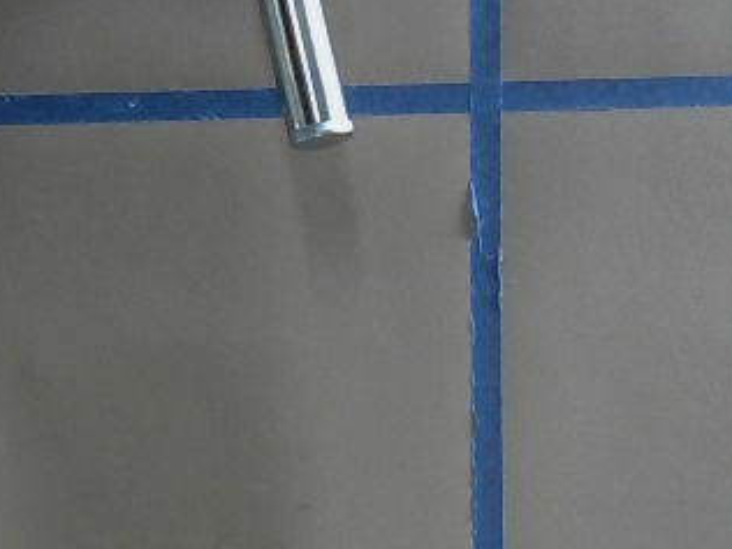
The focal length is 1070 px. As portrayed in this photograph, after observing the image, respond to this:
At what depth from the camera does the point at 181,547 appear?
1.213 ft

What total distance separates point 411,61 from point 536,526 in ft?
0.54

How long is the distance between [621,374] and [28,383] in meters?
0.20

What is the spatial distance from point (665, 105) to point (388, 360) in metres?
0.12

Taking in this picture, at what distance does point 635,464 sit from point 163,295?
0.17 metres

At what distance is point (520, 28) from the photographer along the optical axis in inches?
14.00

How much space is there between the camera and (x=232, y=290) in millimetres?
364

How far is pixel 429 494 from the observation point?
1.200 feet

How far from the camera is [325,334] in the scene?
364 mm

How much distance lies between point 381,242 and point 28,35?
0.451 feet

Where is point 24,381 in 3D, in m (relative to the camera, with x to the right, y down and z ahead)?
(-0.118, 0.037, 0.368)

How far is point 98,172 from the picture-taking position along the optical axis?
0.36 meters

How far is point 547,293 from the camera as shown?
36.1 centimetres

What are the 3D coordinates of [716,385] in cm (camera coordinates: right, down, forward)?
(11.8, 3.7, 36.0)

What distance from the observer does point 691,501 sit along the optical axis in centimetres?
36.3

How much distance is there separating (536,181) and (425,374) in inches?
2.94

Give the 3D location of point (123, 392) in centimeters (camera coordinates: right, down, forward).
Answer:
(-8.3, 4.1, 36.7)

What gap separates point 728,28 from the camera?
1.160 ft
